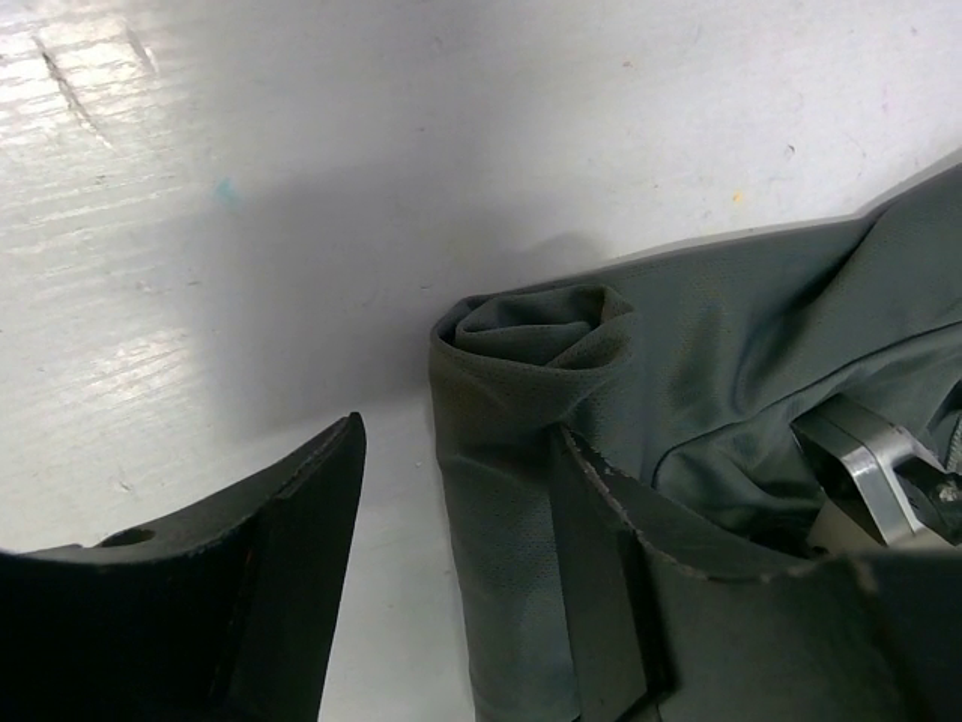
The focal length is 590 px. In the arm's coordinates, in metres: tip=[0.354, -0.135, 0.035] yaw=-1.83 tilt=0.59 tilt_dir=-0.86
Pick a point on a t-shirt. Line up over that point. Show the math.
T-shirt: at (511, 452)
Where the gripper would land: (441, 413)
Gap right in the picture ≈ 0.016 m
Gap up in the picture ≈ -0.008 m
Picture right, in the arm's axes = (cos(yaw), sin(yaw)) = (cos(-1.83), sin(-1.83)) = (-0.256, -0.967)
Picture up, in the arm's axes = (-sin(yaw), cos(yaw)) = (0.967, -0.256)
Move = gap right × picture right + gap up × picture up = 0.016 × (-0.256, -0.967) + (-0.008) × (0.967, -0.256) = (-0.012, -0.013) m
New position = tip + move = (0.354, -0.135) + (-0.012, -0.013) = (0.342, -0.148) m
Length of the move = √((-0.012)² + (-0.013)²) = 0.018 m
Lined up to begin with (within 0.02 m)? 0.018 < 0.02, so yes
